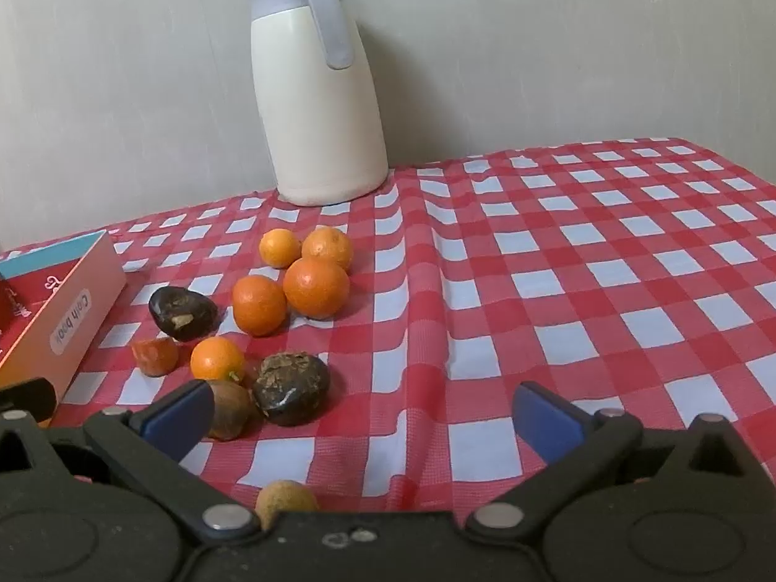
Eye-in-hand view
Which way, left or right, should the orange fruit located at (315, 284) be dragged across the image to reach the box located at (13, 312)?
Left
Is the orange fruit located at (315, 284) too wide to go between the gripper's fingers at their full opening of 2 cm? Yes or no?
Yes
